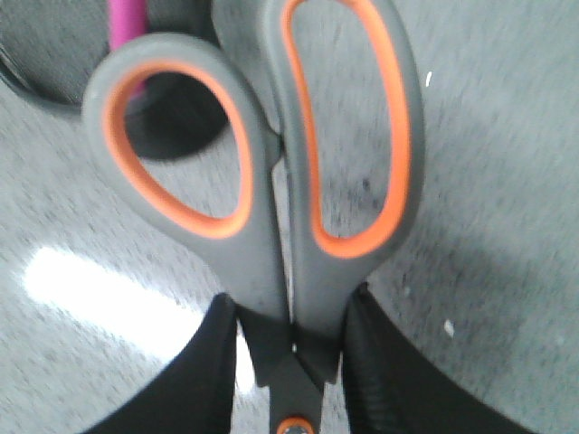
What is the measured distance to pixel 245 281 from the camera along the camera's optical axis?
0.363 feet

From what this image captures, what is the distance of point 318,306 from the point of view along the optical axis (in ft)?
0.38

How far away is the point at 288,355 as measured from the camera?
0.12 metres

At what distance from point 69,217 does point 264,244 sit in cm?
18.9

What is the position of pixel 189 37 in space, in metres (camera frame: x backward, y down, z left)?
(-0.094, -0.036, 0.022)

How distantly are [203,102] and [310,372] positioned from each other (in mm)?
161

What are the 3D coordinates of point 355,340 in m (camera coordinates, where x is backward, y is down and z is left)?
(-0.092, 0.028, -0.013)

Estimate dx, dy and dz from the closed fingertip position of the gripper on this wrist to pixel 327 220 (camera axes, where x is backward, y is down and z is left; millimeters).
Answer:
(-139, -25, -19)

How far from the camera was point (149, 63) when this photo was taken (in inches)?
3.73

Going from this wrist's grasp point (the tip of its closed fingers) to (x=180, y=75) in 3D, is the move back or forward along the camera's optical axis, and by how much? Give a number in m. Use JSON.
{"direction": "forward", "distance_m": 0.094}

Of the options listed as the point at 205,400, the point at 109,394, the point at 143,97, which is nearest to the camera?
the point at 205,400

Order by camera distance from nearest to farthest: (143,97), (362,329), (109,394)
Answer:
(362,329) < (143,97) < (109,394)

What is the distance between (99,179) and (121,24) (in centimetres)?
9.4

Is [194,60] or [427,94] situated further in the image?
[427,94]

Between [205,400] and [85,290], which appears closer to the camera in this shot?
[205,400]

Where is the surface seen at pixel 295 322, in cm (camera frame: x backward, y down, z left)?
(-12.0, 3.1, -0.1)

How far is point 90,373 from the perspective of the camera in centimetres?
24.5

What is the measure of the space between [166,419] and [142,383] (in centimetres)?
20.2

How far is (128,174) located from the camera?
9.9 cm

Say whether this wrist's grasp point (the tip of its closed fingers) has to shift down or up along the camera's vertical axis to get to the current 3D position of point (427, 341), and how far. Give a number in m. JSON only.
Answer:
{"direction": "down", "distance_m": 0.043}

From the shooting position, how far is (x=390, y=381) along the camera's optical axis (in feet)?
0.24

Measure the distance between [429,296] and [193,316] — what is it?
0.437 ft

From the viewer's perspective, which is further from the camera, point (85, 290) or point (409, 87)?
point (85, 290)

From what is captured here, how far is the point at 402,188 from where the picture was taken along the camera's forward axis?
10.6cm

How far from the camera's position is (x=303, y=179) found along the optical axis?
0.11 m

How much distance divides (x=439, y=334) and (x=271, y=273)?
17.2cm

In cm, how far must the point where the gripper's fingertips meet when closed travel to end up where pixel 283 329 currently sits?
0.3
